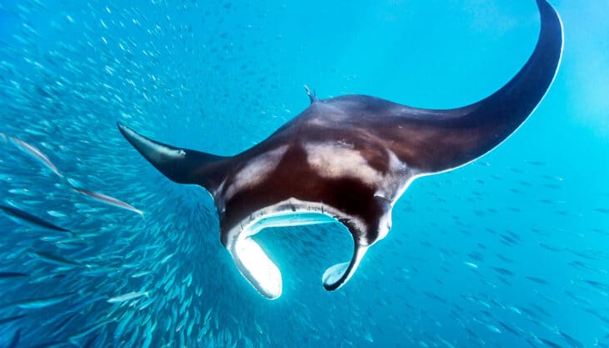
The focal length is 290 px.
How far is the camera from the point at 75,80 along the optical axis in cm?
960

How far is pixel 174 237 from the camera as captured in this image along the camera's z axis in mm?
7667

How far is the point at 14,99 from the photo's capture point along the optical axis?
7598 mm

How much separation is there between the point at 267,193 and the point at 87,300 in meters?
6.30

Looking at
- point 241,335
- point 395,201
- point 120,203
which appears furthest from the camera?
point 241,335

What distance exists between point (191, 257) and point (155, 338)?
6.85ft

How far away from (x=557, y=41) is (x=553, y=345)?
839 cm

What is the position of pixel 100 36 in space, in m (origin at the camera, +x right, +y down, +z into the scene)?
(-7.08, -4.77, 10.08)

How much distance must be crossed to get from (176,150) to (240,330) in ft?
22.9

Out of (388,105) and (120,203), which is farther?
(120,203)

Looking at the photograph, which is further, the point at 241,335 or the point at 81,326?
the point at 241,335

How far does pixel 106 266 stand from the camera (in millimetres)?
5892

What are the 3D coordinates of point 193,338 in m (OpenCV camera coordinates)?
(-2.39, 3.57, 6.23)

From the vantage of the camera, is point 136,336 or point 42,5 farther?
point 42,5

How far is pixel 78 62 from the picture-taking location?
9.61 meters

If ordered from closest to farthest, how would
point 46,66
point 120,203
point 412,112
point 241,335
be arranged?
point 412,112
point 120,203
point 241,335
point 46,66

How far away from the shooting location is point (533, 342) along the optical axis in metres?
9.90

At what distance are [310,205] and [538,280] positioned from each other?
11672 mm

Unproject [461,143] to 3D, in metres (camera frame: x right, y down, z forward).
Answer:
(0.92, -0.18, 1.71)

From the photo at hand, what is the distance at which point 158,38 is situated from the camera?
11.7 metres

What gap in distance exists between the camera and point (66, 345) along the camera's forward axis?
5092 millimetres

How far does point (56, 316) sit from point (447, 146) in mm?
7301

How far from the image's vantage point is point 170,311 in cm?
625
